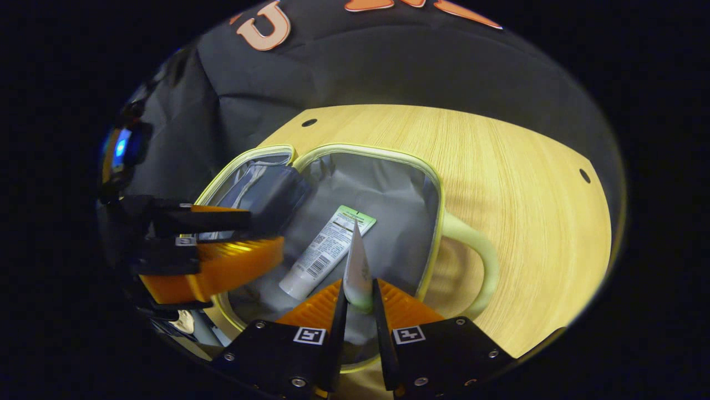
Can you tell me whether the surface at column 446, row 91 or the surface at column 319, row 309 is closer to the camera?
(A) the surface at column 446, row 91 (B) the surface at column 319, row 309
B

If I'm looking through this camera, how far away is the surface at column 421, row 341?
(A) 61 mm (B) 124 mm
A

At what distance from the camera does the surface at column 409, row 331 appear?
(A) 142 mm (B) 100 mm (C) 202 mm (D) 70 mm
D

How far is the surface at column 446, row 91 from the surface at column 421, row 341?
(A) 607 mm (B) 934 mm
A

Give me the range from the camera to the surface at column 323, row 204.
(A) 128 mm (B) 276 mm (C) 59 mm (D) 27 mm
B

